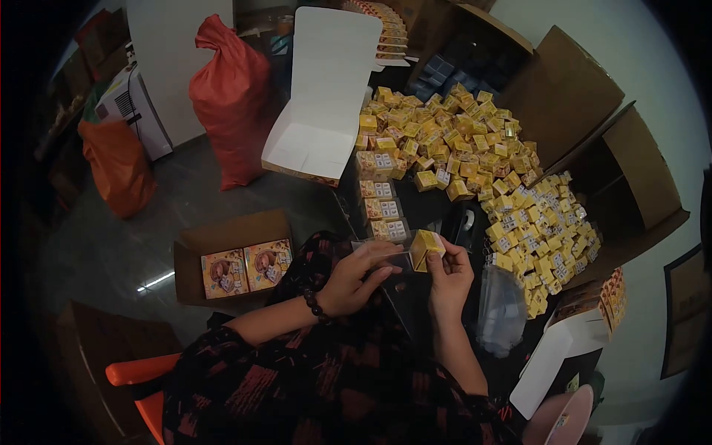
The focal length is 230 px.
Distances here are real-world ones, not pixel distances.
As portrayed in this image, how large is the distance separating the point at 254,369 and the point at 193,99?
36.93 inches

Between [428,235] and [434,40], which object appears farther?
[434,40]

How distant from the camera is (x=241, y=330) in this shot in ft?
0.981

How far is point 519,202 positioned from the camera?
1.907 feet

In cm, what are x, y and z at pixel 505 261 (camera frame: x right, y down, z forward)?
(37.3, 11.0, 54.8)

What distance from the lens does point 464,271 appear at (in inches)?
12.68

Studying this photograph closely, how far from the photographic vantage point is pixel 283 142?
0.568 meters

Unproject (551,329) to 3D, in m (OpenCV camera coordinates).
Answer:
(0.578, 0.346, 0.501)

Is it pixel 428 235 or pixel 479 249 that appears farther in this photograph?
pixel 479 249

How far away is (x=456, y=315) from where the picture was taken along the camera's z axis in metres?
0.313

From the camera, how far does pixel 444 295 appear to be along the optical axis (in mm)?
312

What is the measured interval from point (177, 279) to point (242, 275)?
279 mm

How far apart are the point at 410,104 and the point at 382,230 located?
0.411m

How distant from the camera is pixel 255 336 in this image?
11.52 inches

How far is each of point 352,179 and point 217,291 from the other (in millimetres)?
684

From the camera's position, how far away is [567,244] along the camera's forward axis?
1.687 feet

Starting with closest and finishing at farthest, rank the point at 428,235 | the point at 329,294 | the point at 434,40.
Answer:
the point at 329,294 → the point at 428,235 → the point at 434,40

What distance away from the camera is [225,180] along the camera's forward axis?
3.471 feet

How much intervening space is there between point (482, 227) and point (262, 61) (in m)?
0.974

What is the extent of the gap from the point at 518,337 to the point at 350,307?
465 millimetres

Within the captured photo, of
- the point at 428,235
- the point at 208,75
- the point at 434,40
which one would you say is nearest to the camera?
the point at 428,235

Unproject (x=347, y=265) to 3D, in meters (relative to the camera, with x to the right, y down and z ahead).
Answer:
(-0.033, 0.060, 0.307)
